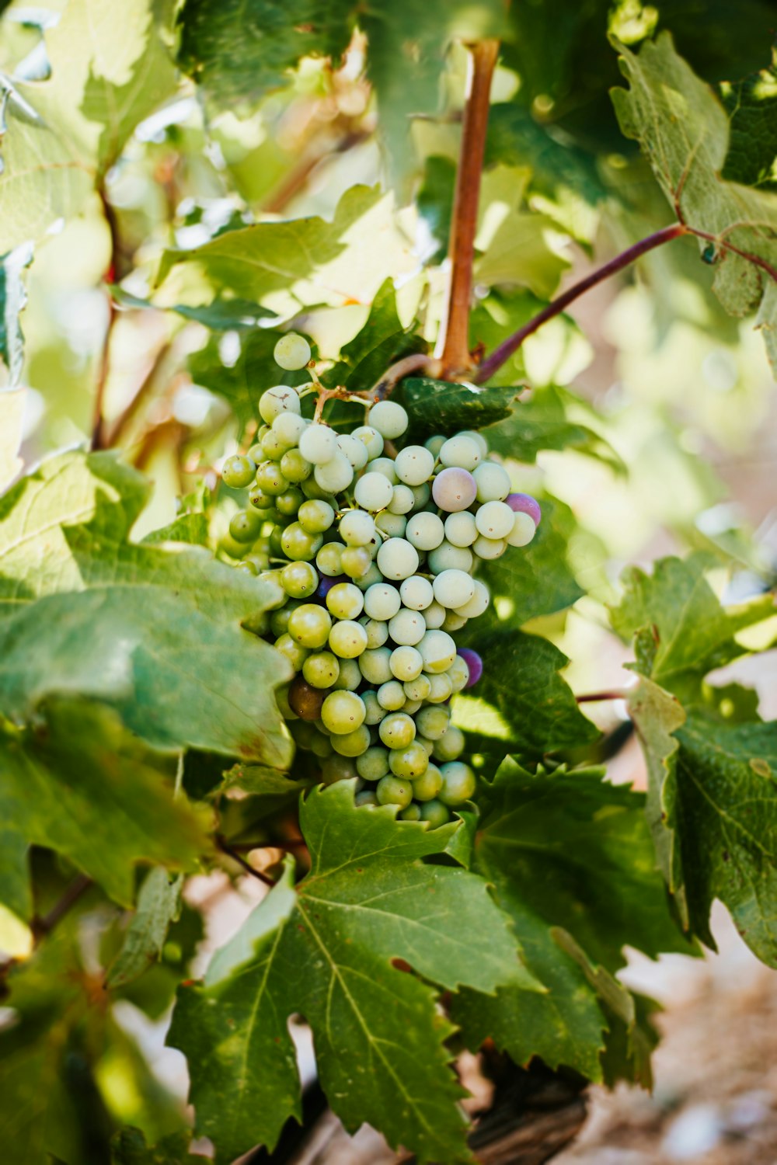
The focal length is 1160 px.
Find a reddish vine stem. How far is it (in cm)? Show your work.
Position in the image: (467, 210)
Endpoints: (451, 373), (483, 42)
Span in the image = √((483 - 451)² + (373 - 42)²) = 333 px
Real span ≈ 12.6 cm
Depth = focal length × real span / span in the image = 1160 × 12.6 / 333 = 43.9 cm
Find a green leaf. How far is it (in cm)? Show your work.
Position in the image: (147, 927)
Endpoints: (119, 985), (169, 878)
Span in the image = √((169 - 119)² + (985 - 878)²) = 118 px
Real span ≈ 3.9 cm
Depth = focal length × real span / span in the image = 1160 × 3.9 / 118 = 38.3 cm
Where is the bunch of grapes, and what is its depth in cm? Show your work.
Position in the image: (377, 586)
Endpoints: (300, 338), (411, 820)
Span in the image = √((411 - 300)² + (820 - 338)²) = 495 px
Real span ≈ 15.1 cm
Depth = focal length × real span / span in the image = 1160 × 15.1 / 495 = 35.4 cm
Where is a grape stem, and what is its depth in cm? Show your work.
Position in the image: (574, 295)
Endpoints: (472, 377), (684, 223)
Span in the image = √((684 - 472)² + (377 - 223)²) = 262 px
Real span ≈ 9.7 cm
Depth = focal length × real span / span in the image = 1160 × 9.7 / 262 = 42.9 cm
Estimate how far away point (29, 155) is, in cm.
42.5
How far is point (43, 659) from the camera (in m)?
0.312
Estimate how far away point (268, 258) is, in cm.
42.2
